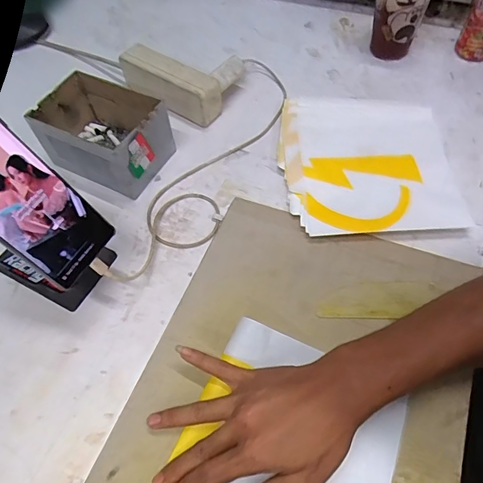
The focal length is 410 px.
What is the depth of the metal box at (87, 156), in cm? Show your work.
Endpoints: (37, 103), (168, 160)
Real span ≈ 17.8 cm
Span in pixels = √((168 − 37)² + (160 − 103)²) = 143 px
Distance from the camera = focal length × real span ÷ span in pixels = 410 × 17.8 ÷ 143 = 51.0 cm
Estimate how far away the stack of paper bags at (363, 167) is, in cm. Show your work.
Endpoints: (278, 164), (449, 164)
Real span ≈ 21.0 cm
Span in pixels = 449 − 278 = 171 px
Distance from the camera = focal length × real span ÷ span in pixels = 410 × 21.0 ÷ 171 = 50.4 cm
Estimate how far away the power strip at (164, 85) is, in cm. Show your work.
Endpoints: (119, 56), (221, 111)
Real span ≈ 16.4 cm
Span in pixels = √((221 − 119)² + (111 − 56)²) = 116 px
Distance from the camera = focal length × real span ÷ span in pixels = 410 × 16.4 ÷ 116 = 58.0 cm
